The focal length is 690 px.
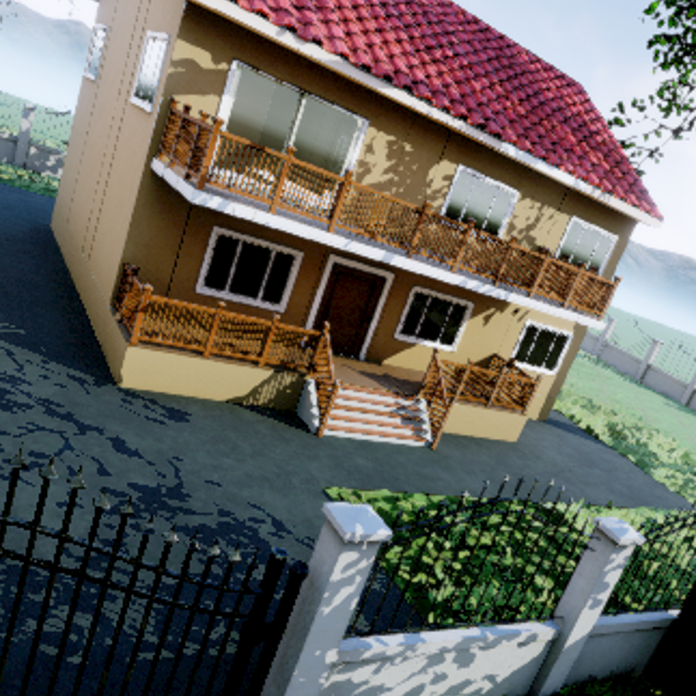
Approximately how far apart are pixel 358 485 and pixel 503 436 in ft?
21.7

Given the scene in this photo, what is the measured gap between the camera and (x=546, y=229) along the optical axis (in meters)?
18.1

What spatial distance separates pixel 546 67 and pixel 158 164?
13.6 meters

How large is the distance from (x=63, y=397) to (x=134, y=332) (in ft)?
5.44

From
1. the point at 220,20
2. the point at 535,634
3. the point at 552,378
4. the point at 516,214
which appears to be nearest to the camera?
the point at 535,634

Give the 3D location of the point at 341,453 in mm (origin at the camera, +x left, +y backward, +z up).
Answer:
(72, -13168, -2051)

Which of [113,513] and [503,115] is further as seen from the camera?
[503,115]

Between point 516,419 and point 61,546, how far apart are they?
14.3 m

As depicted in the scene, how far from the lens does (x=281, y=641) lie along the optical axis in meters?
5.80

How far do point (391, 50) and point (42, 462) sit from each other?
35.0 ft

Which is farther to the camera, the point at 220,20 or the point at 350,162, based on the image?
the point at 350,162

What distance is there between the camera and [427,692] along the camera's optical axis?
6.66m

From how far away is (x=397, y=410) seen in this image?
15.1 m

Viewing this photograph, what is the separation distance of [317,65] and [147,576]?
408 inches

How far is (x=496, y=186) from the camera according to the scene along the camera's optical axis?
16.9 meters

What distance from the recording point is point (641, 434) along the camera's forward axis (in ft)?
76.1

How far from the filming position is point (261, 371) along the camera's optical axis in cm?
1385

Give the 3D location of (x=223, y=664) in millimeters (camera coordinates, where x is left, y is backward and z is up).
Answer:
(1246, -6962, -3236)

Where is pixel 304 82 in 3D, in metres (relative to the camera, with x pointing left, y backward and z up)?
(0.75, -14.22, 5.13)

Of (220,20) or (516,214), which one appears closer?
(220,20)

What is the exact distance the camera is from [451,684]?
678cm

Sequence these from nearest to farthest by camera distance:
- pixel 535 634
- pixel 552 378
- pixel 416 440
1. pixel 535 634
2. pixel 416 440
3. pixel 552 378

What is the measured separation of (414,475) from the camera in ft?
43.7
